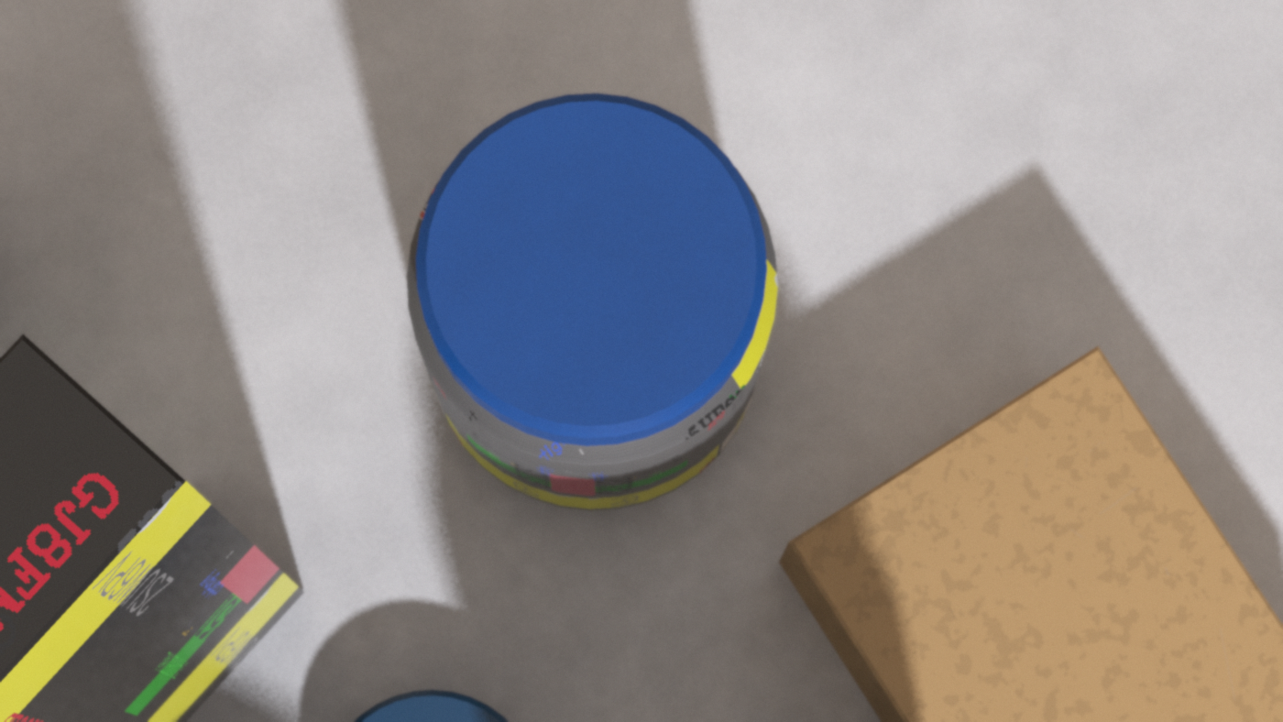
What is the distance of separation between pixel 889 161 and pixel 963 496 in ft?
0.297

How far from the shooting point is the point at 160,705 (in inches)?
26.19

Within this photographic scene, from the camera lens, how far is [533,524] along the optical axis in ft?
2.361

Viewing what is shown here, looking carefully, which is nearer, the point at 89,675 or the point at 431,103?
the point at 89,675

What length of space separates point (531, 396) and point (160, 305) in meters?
0.137

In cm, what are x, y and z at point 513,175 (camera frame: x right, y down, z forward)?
(-2.4, -3.5, 62.6)

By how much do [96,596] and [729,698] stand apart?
21.6 cm

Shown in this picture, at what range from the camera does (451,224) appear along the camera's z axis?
62.4cm

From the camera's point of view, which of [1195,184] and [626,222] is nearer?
[626,222]

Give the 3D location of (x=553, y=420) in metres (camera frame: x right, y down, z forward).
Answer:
(-0.016, 0.011, 0.619)

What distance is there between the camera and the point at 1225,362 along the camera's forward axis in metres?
0.726

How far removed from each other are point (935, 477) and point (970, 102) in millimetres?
99

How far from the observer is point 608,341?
24.46 inches

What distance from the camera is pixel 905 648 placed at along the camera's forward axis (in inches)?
26.45

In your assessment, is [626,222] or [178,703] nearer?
[626,222]

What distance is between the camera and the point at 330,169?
0.731 metres

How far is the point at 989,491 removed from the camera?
2.221 ft
